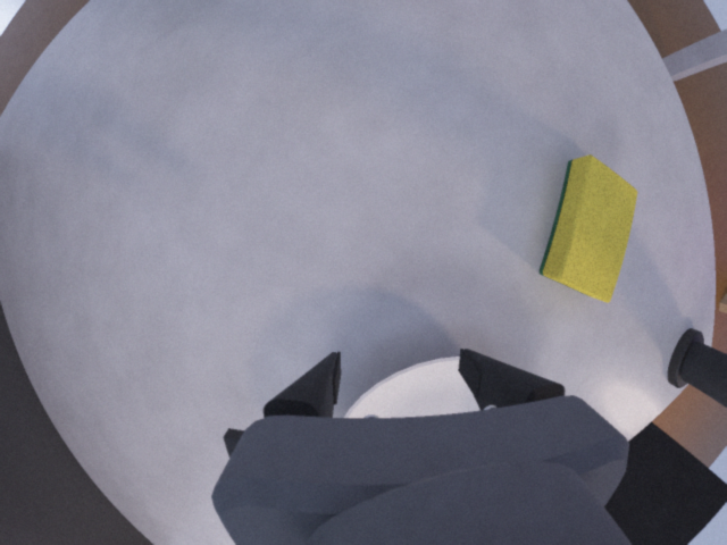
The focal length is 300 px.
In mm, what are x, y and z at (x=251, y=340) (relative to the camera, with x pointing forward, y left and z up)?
(239, 96, -58)

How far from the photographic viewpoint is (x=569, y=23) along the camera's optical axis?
0.184 metres

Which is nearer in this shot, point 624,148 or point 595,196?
point 595,196

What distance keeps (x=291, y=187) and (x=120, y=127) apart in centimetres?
21.3

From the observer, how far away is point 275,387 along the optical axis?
0.245 m

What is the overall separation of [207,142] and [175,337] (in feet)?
0.597

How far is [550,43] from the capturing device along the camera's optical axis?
19.2 cm

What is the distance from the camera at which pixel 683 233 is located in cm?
21.6

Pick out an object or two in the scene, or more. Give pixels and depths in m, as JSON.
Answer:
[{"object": "sponge", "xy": [590, 228], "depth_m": 0.188}]

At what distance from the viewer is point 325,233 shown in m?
0.224

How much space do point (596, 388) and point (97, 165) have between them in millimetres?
608

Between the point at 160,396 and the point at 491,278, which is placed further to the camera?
the point at 160,396

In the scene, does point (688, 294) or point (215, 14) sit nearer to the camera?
point (215, 14)

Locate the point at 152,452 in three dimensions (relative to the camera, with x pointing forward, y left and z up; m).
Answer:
(0.268, 0.275, -0.235)

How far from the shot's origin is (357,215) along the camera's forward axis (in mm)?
222

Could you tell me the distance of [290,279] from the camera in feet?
0.755

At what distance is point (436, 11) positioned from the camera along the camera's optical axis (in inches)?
7.54
